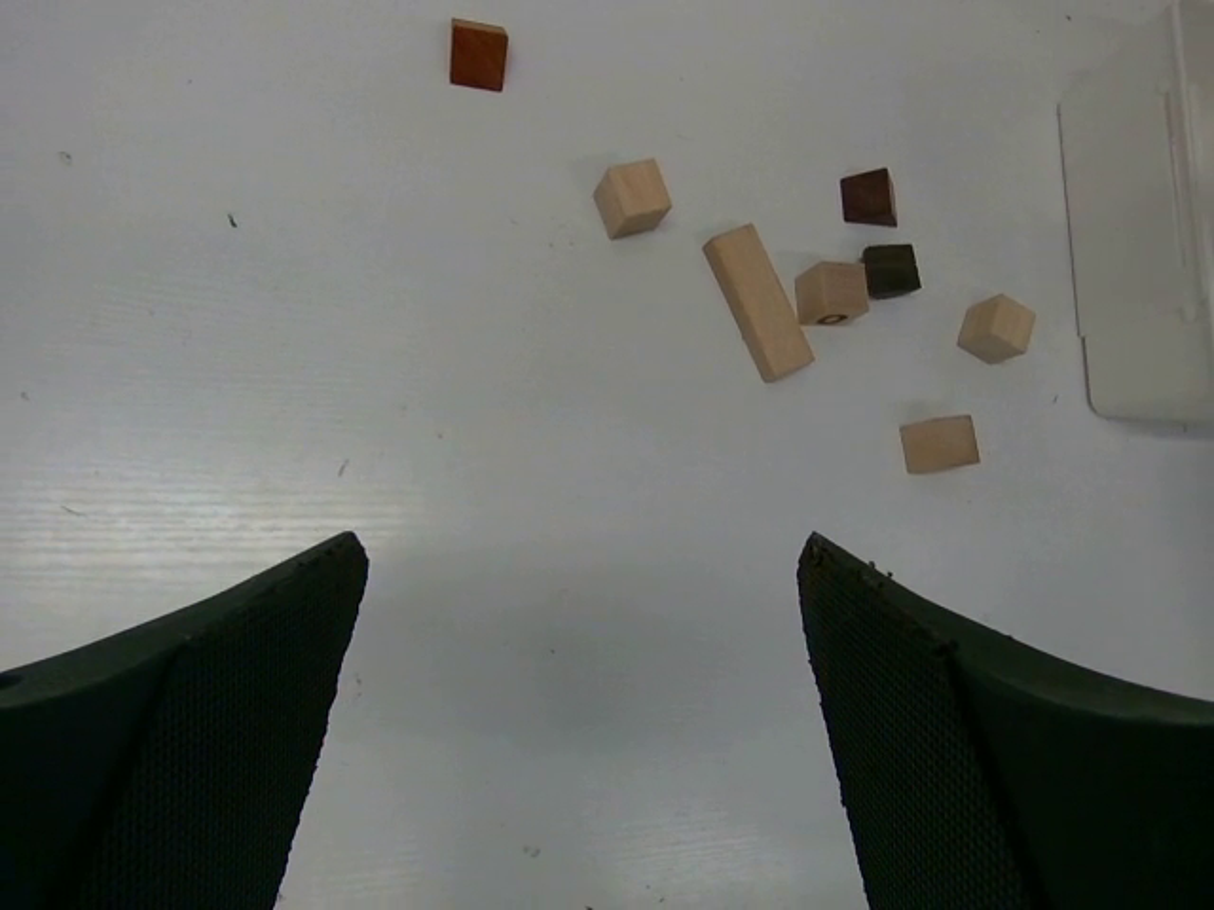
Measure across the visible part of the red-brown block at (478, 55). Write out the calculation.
Actual size ~ 3.1 cm
Endpoints: (449, 51), (506, 59)
Size in the image = sqrt((506 - 449)**2 + (59 - 51)**2) = 58 px
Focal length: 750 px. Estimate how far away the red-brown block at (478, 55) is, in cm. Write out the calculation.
Depth = focal length * actual size / size in the image = 750 * 3.1 / 58 = 40.1 cm
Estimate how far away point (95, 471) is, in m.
0.336
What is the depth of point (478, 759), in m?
0.367
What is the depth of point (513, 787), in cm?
37.0
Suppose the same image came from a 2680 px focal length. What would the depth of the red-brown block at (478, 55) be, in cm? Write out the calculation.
Depth = focal length * actual size / size in the image = 2680 * 3.1 / 58 = 143.2 cm
